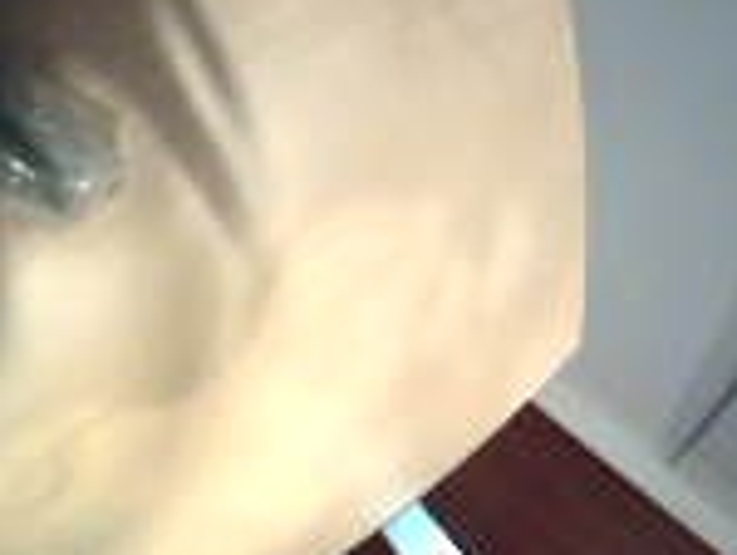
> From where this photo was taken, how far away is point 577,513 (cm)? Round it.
103 cm
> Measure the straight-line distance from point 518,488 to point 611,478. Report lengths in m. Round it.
0.34 m
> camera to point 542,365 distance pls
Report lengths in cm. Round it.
19 cm
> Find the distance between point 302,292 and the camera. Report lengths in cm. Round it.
9 cm
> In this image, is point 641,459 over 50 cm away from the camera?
Yes
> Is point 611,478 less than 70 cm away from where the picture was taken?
No
